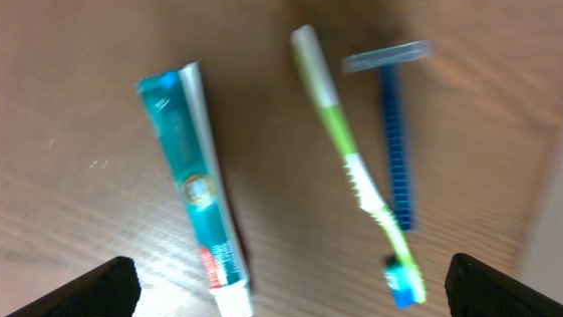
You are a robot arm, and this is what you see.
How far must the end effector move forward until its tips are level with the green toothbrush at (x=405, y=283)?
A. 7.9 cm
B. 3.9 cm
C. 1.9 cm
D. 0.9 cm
A
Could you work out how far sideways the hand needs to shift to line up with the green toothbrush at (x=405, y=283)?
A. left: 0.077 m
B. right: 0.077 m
B
